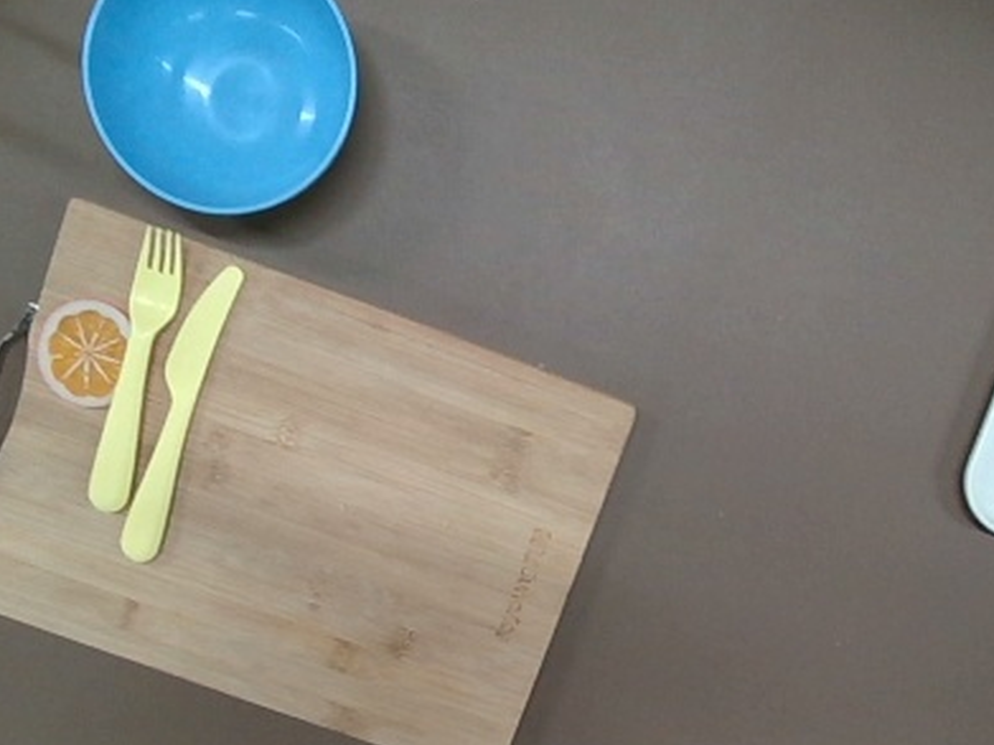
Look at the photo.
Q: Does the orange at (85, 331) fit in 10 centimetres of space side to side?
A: Yep.
